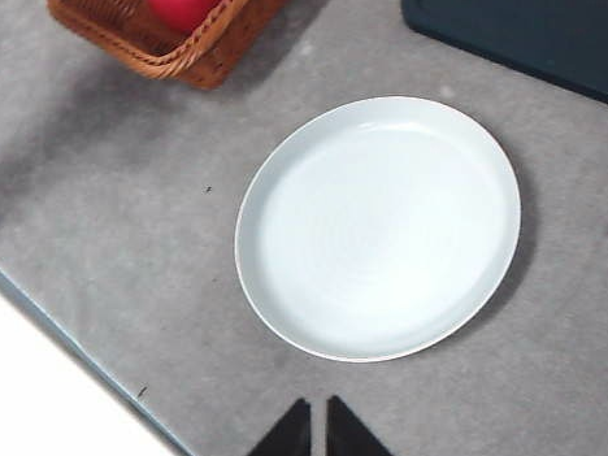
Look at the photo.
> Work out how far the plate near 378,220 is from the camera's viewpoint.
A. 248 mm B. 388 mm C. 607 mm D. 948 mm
B.
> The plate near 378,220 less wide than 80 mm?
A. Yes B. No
B.
